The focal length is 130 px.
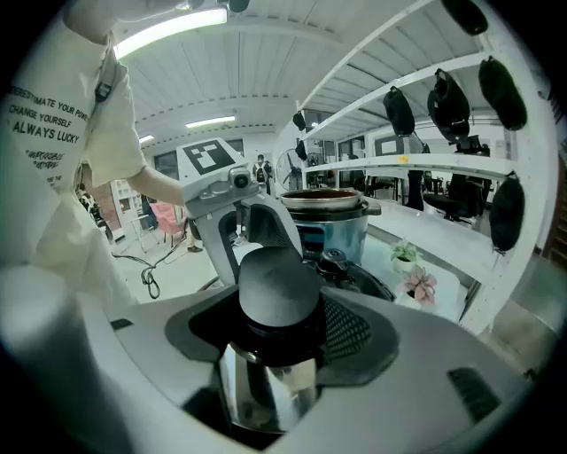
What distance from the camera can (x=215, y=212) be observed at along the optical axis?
150mm

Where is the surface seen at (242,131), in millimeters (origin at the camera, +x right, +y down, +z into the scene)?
(-1380, -3274, 4123)

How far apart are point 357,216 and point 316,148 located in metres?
5.773

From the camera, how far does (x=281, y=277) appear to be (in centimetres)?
9.3

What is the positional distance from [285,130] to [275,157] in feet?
3.376

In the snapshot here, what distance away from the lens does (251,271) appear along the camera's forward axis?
0.100 metres

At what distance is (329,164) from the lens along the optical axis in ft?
3.937

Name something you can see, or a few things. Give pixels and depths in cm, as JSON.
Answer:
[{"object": "pot", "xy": [332, 217], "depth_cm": 24.1}]

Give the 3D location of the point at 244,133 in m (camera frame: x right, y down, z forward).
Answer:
(-1.294, -3.230, 4.182)

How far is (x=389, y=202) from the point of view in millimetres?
1206

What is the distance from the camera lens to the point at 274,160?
176.49 inches

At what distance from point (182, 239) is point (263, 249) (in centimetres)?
307.3

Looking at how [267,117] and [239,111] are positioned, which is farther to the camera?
[267,117]

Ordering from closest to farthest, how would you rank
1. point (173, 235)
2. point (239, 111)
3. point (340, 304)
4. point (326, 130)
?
point (340, 304), point (326, 130), point (173, 235), point (239, 111)

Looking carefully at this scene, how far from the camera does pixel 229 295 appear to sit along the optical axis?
75 millimetres

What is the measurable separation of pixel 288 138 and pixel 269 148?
0.753 m

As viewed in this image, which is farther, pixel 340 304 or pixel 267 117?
pixel 267 117

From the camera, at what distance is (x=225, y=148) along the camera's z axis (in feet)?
0.545
